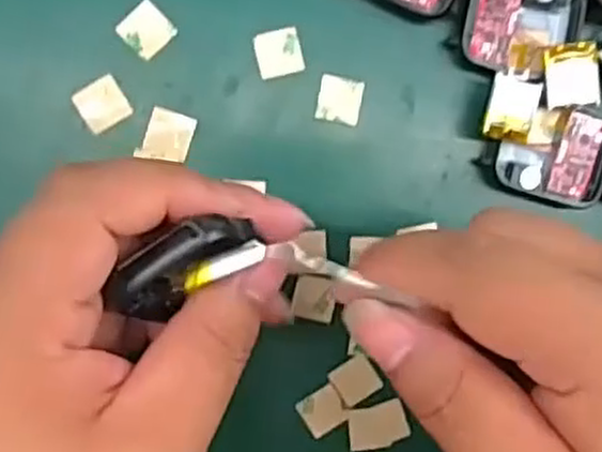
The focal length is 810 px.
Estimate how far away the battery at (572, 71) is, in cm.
28.8
